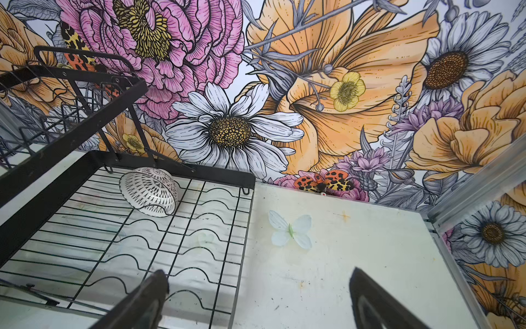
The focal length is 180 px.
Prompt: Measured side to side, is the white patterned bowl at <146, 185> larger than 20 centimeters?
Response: No.

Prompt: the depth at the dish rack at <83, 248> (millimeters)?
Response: 341 millimeters, roughly.

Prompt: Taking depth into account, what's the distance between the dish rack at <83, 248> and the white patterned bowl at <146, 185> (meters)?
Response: Best guess: 0.147 meters.

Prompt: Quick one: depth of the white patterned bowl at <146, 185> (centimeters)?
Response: The camera is 41.1 centimeters from the white patterned bowl at <146, 185>.

